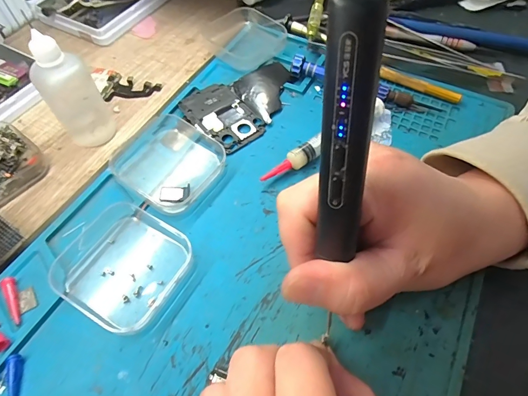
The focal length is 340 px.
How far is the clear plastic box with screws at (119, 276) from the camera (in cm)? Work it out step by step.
Edges: (157, 217), (85, 315)
Real size ≈ 7.1 cm
Size in the image = √((157 - 85)² + (315 - 217)²) = 122 px
Distance from the camera = focal length × real size / size in the image = 340 × 7.1 / 122 = 19.8 cm
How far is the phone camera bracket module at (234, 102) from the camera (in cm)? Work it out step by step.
Edges: (183, 115), (290, 75)
Real size ≈ 9.4 cm
Size in the image = √((290 - 183)² + (115 - 75)²) = 114 px
Distance from the camera = focal length × real size / size in the image = 340 × 9.4 / 114 = 28.0 cm
